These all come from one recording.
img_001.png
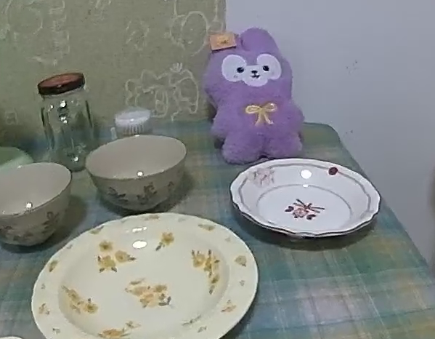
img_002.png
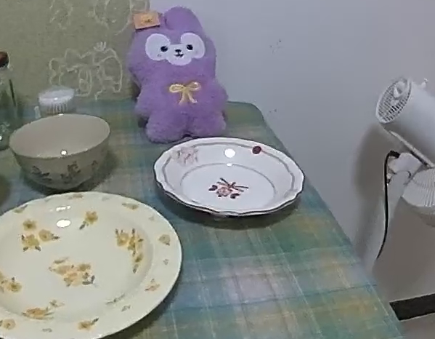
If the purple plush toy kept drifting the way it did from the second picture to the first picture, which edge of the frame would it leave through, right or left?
right

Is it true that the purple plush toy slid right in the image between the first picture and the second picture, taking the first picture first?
no

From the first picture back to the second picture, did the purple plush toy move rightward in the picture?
no

